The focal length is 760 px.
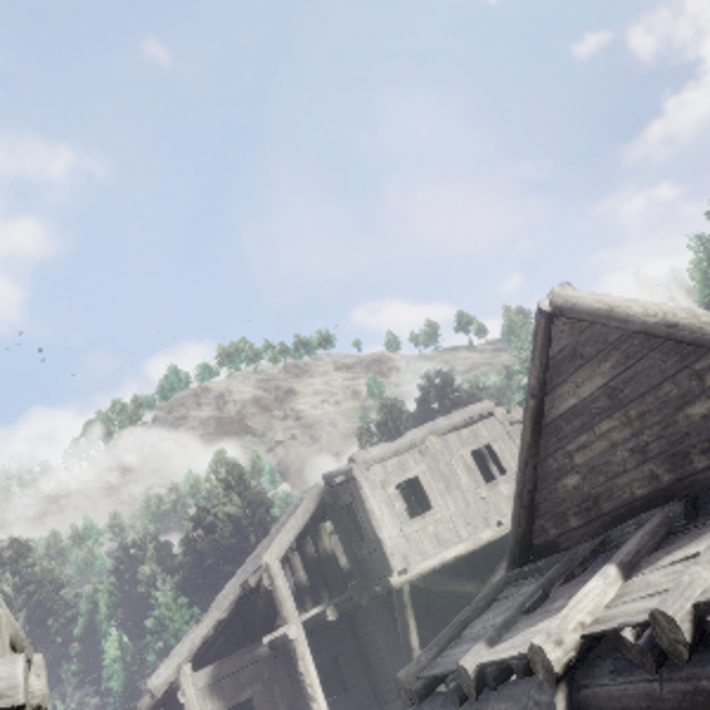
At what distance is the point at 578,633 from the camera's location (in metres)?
8.26

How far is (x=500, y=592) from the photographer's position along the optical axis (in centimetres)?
1298

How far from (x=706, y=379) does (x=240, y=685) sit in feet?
56.9

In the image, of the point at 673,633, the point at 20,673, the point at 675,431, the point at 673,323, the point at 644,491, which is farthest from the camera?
the point at 644,491

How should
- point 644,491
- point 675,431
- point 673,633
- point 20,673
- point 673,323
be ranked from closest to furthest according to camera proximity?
point 20,673
point 673,633
point 673,323
point 675,431
point 644,491

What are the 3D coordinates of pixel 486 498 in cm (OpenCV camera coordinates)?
(353, 355, 2063)

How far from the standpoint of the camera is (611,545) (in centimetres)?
1023

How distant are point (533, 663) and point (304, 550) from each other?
711 inches

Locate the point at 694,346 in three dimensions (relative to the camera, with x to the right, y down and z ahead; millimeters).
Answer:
(3842, -128, 8389)

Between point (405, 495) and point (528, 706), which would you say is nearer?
point (528, 706)

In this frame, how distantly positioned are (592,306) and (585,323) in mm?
325

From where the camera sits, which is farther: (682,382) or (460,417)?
(460,417)

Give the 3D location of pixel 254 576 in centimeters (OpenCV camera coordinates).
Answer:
(-246, 543, 2109)

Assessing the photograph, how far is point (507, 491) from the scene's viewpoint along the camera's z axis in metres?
20.8

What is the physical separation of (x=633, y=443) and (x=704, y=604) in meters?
3.54

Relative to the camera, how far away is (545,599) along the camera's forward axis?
34.4 ft

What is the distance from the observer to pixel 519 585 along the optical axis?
1258 cm

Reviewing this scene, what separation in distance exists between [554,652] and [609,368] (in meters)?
3.46

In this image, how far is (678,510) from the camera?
900 cm

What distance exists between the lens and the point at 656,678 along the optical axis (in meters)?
6.99

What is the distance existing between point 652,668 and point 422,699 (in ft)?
18.3

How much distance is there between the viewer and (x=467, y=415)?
70.4 feet

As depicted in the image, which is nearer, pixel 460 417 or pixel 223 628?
pixel 460 417
